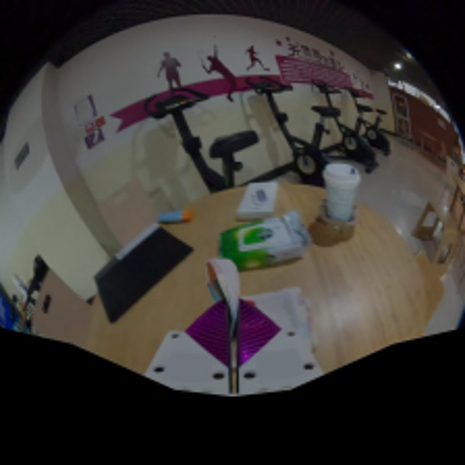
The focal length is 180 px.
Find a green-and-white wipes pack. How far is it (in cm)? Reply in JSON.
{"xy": [254, 243], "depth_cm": 41.1}
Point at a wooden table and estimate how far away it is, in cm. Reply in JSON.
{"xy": [353, 291], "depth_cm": 28.7}
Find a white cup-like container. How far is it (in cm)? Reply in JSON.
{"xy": [341, 192], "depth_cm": 34.6}
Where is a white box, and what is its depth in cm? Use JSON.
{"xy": [260, 200], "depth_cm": 57.0}
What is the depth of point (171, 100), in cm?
117.6
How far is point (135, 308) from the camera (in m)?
0.39
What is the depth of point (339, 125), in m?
2.28
